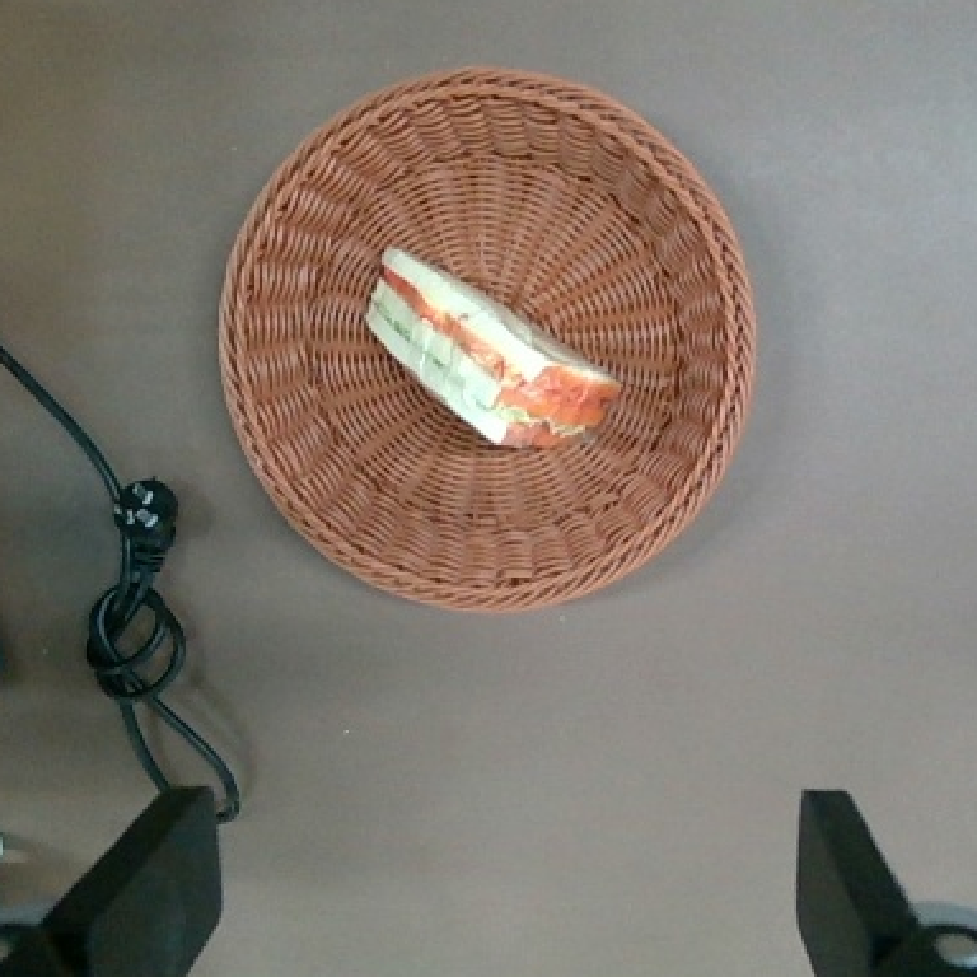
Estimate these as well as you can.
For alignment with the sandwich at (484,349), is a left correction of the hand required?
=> yep
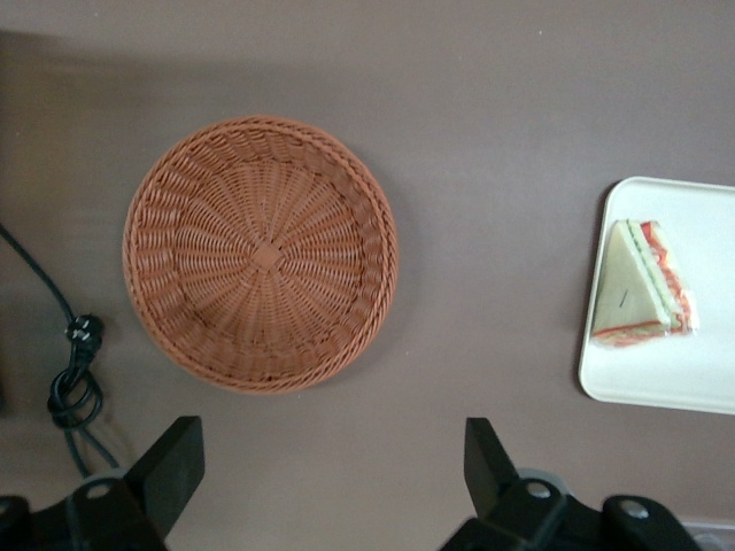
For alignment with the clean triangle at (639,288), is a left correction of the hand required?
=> nope
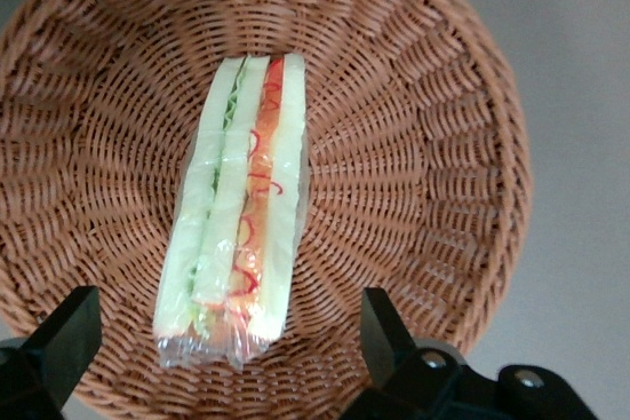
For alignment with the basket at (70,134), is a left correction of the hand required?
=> yep
